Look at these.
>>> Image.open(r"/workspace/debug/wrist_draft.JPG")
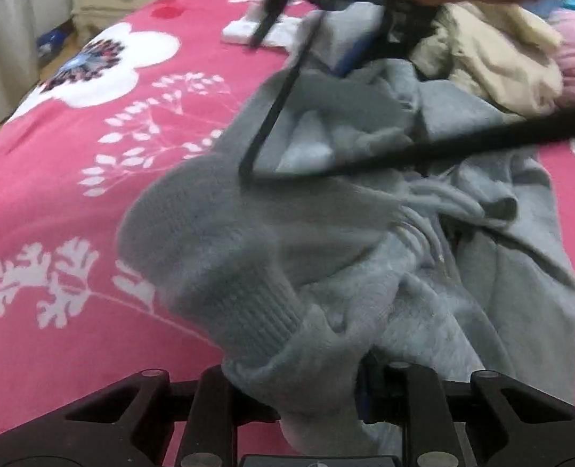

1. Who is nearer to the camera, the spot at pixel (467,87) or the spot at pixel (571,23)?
The spot at pixel (467,87).
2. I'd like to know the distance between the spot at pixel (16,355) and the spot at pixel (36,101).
0.294 m.
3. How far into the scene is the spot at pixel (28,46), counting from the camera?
1.051 m.
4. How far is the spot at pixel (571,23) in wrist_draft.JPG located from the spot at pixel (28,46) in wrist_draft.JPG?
1.534 m.
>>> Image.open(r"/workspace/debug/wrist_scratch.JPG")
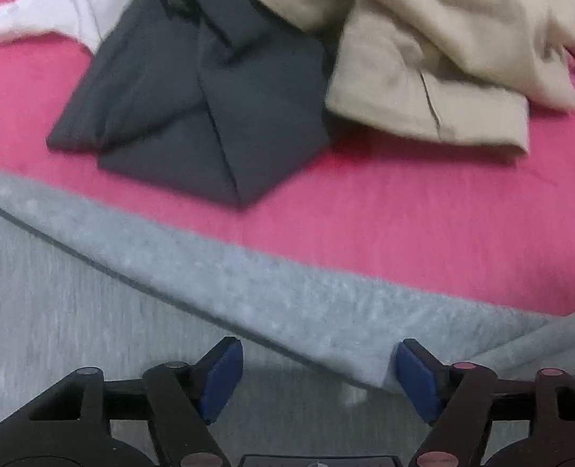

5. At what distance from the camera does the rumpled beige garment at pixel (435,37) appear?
0.198 m.
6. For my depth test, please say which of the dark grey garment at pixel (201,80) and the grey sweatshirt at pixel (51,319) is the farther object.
The dark grey garment.
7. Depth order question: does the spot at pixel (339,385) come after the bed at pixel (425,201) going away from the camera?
No.
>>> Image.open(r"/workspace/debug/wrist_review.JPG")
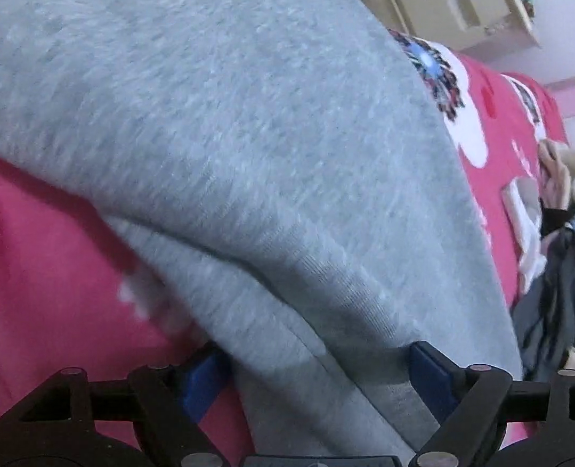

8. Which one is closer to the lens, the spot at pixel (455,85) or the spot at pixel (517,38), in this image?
The spot at pixel (455,85).
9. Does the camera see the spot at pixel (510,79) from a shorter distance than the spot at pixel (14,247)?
No.
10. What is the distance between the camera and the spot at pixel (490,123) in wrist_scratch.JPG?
0.214 m.
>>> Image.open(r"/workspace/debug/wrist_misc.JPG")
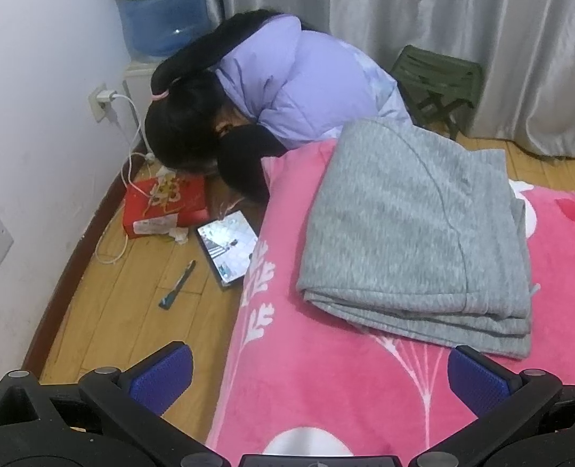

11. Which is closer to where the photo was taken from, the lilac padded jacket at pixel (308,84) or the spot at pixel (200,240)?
The lilac padded jacket at pixel (308,84).
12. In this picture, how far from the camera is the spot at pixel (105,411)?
0.074 m.
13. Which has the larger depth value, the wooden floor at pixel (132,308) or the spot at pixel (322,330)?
The wooden floor at pixel (132,308).
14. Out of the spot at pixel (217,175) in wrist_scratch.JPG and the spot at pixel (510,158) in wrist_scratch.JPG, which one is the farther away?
The spot at pixel (510,158) in wrist_scratch.JPG.
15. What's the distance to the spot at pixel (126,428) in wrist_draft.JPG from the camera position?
0.070 m.
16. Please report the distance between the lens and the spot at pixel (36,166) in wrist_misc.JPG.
0.857 m.
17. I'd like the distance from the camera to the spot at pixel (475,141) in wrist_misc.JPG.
1.350 m.
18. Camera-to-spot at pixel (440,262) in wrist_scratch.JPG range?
0.207 m.
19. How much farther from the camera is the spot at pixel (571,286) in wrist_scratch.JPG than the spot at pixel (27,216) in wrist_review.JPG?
0.104 m.
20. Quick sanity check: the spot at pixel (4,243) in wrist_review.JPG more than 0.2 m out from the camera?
No.
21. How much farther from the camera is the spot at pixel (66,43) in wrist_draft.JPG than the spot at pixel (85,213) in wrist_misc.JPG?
0.222 m.
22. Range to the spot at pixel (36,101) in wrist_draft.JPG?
0.366 m.
